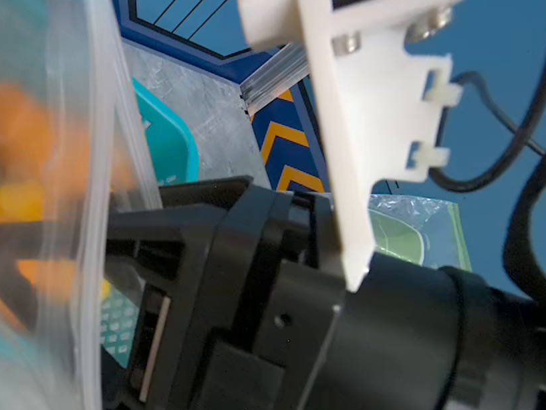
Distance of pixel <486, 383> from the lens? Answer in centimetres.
Around 11.9 cm.
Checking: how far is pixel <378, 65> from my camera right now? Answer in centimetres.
Estimated at 12.7 cm.
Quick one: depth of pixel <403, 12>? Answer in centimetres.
Around 11.4 cm.
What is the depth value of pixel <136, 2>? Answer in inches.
Estimated at 23.6 in.
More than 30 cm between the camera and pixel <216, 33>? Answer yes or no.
yes
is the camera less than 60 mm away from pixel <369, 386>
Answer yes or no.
no
